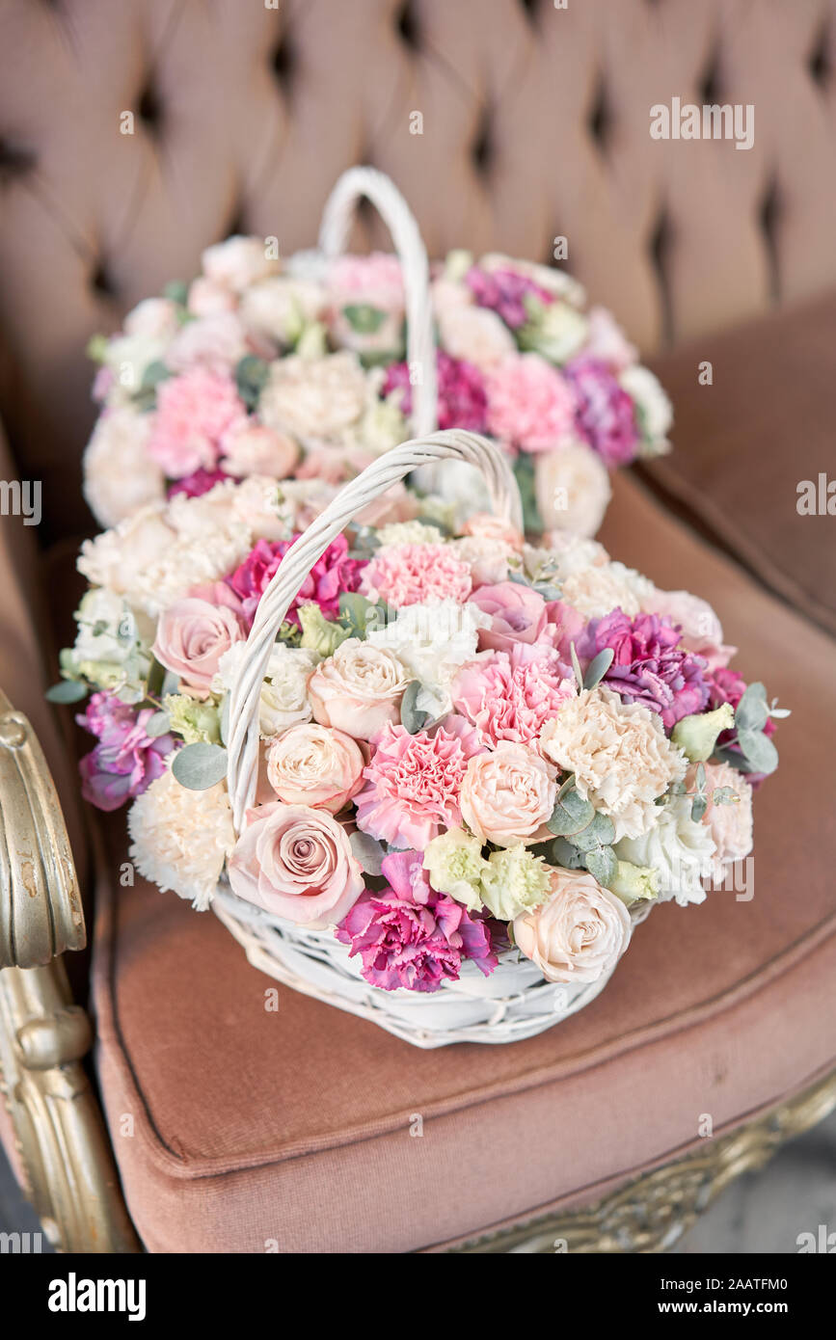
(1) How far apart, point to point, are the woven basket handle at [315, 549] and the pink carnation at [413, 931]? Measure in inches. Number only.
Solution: 6.8
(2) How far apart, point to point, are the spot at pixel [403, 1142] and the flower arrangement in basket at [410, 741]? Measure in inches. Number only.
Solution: 8.6
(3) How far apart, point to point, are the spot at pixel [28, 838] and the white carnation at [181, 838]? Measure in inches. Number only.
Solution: 2.9
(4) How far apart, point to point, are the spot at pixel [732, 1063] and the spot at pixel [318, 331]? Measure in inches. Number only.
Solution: 21.2
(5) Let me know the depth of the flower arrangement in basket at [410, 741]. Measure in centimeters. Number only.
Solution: 57.5
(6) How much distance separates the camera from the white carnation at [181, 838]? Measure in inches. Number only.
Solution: 24.3
